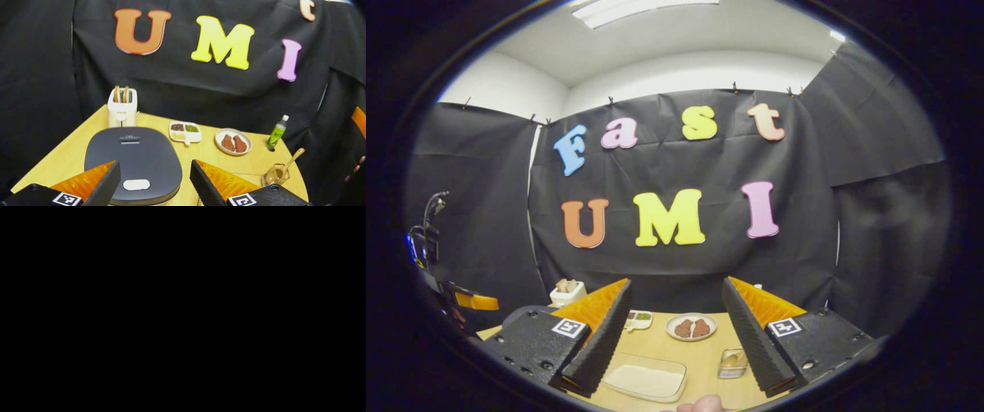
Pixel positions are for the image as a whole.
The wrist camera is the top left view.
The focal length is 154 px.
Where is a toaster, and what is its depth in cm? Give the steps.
Location: (122, 108)
Opposite edges: (107, 106), (136, 106)
Apparent size = 136 - 107 = 29 px
Actual size ~ 11.1 cm
Depth = focal length * actual size / apparent size = 154 * 11.1 / 29 = 58.9 cm
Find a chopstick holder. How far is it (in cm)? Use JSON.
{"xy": [275, 174], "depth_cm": 36.5}
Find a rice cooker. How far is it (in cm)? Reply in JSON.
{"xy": [134, 166], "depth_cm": 26.3}
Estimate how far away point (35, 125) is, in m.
0.672
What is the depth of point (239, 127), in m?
0.897
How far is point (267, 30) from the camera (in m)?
0.627
